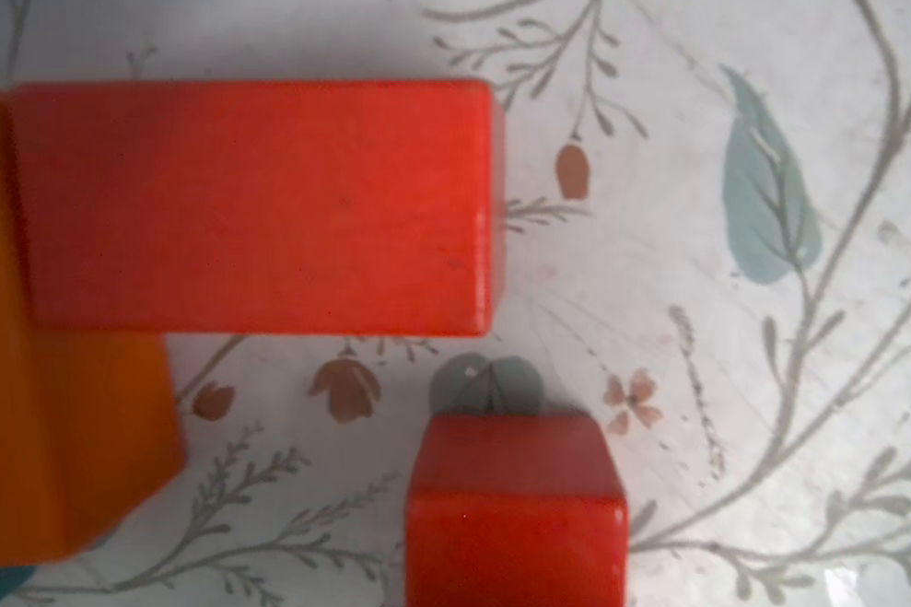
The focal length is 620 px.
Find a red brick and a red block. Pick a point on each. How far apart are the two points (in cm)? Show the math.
Red brick: at (254, 208), depth ≈ 7.6 cm
Red block: at (513, 526), depth ≈ 7.7 cm
Gap in the image plane ≈ 4.9 cm
Depth gap = 7.7 - 7.6 = 0.1 cm
Total distance = sqrt(gap in the image plane^2 + depth gap^2) = sqrt(4.9^2 + 0.1^2) = 4.9 cm
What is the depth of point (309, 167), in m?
0.074
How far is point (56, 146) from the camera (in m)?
0.076
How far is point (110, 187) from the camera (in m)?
0.077
